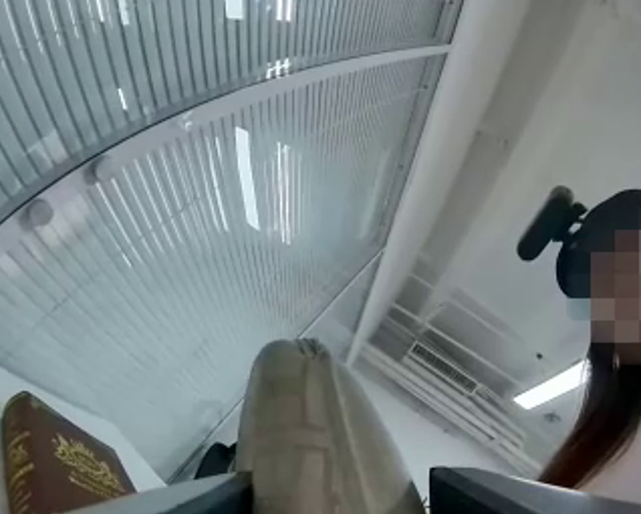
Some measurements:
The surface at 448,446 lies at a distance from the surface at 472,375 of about 1.0 m.
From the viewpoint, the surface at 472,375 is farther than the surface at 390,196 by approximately 1.9 m.
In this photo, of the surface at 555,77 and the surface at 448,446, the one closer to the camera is the surface at 555,77.
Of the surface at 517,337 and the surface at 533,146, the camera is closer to the surface at 533,146.
